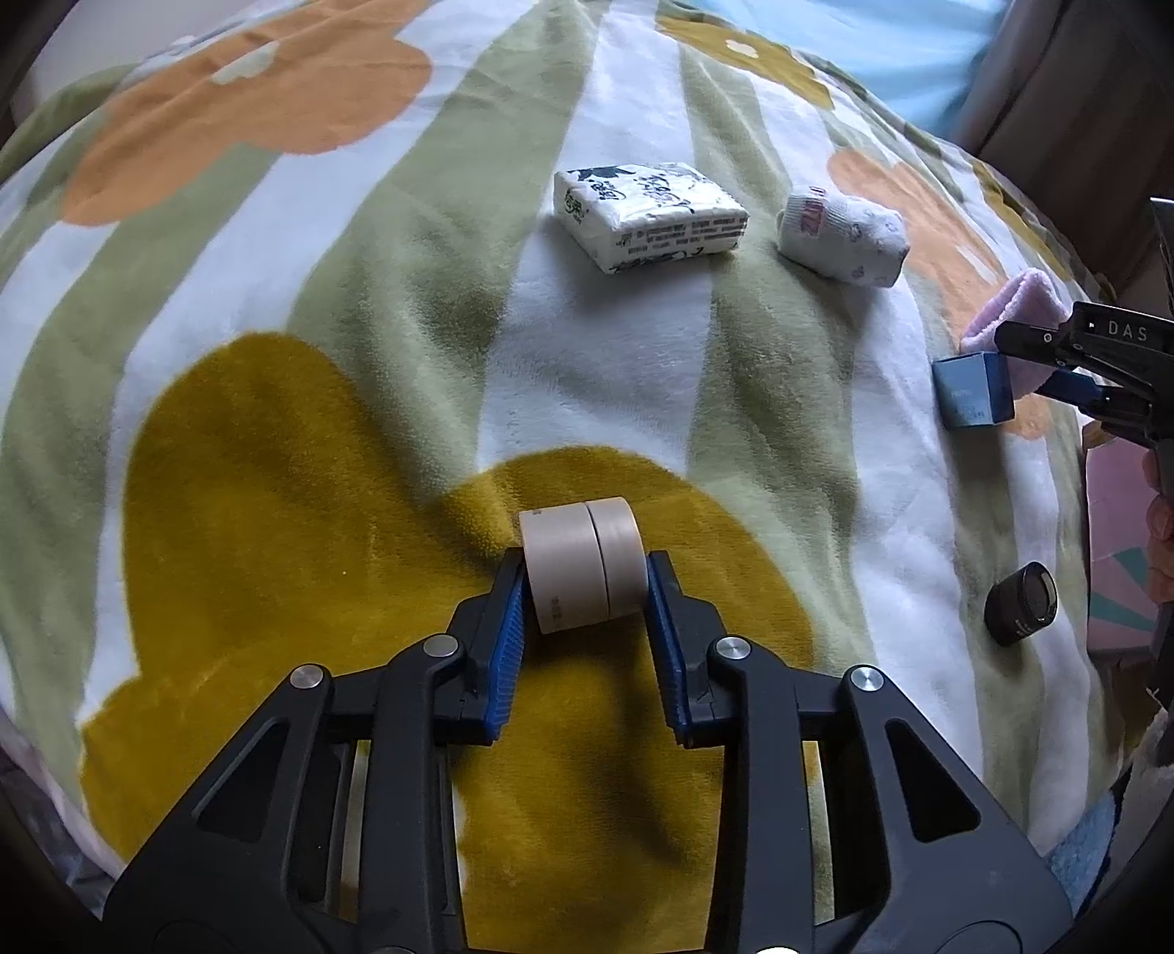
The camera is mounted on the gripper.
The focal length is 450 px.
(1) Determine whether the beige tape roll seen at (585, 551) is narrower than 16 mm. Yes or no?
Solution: No.
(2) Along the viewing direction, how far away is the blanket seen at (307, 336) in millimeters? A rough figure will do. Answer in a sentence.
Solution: From the look of it, the blanket seen at (307, 336) is 119 mm from the camera.
